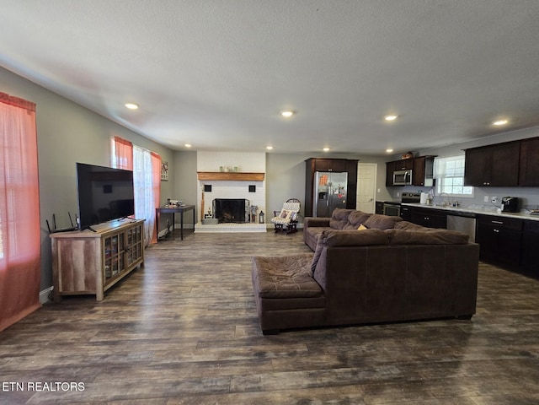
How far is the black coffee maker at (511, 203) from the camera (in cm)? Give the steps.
Edge pixels: (501, 204), (519, 204)
Actual size ~ 32.8 cm
Size in pixels = 519 - 501 = 18 px
Focal length ~ 230 px
Distance = focal length * actual size / size in pixels = 230 * 32.8 / 18 = 419.1 cm
